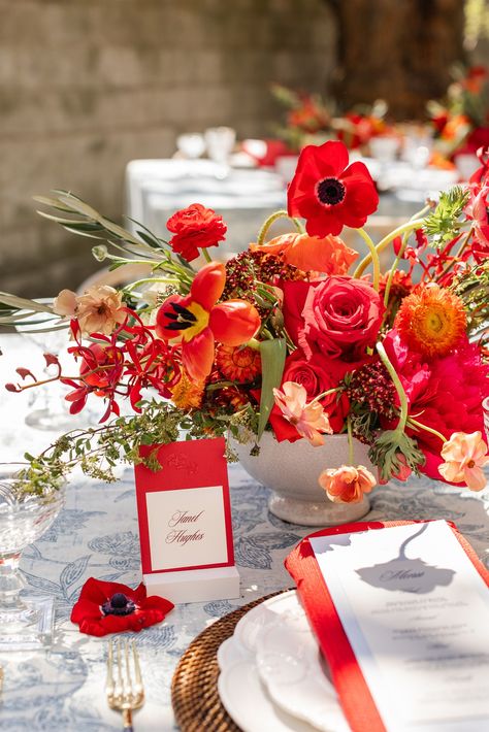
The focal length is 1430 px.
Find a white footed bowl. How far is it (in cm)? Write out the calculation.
Location: (303, 477)
Endpoints: (232, 447), (369, 503)
Size in pixels = √((369 − 232)² + (503 − 447)²) = 148 px
Physical size ≈ 12.6 cm
Depth = focal length × physical size ÷ size in pixels = 1430 × 12.6 ÷ 148 = 121.7 cm
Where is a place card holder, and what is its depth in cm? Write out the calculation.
Location: (186, 522)
Endpoints: (182, 441), (192, 600)
Size in pixels = √((192 − 182)² + (600 − 441)²) = 159 px
Physical size ≈ 12.9 cm
Depth = focal length × physical size ÷ size in pixels = 1430 × 12.9 ÷ 159 = 116.0 cm
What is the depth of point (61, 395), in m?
1.63
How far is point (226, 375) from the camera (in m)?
1.16
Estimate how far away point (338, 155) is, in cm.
114.2
